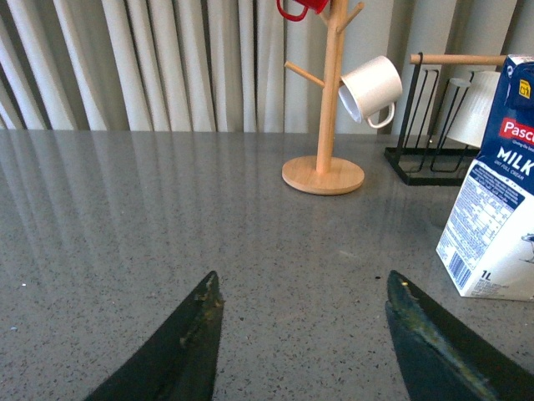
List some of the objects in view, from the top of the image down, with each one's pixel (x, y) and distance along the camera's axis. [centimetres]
white curtain: [133, 65], 65.9 cm
white mug: [375, 84], 43.5 cm
white mug: [468, 127], 45.9 cm
wooden mug tree: [321, 174], 50.7 cm
blue and white milk carton: [486, 246], 28.1 cm

